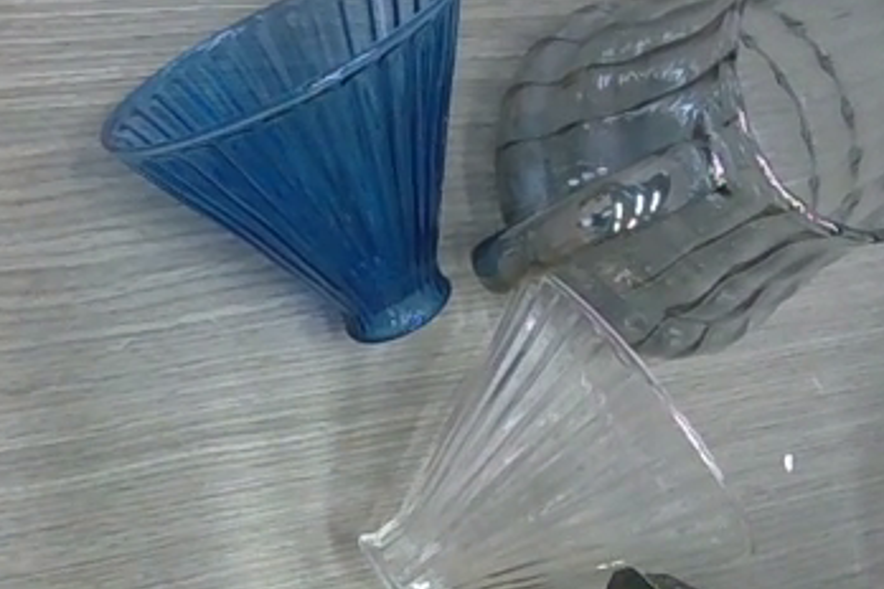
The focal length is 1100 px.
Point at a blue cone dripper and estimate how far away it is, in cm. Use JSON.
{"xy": [285, 123], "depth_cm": 24.0}
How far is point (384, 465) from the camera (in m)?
0.32
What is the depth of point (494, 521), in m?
0.31
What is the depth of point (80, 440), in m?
0.29
